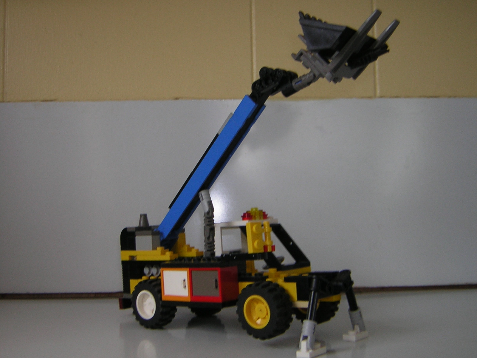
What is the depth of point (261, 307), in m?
0.317
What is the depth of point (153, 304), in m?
0.372
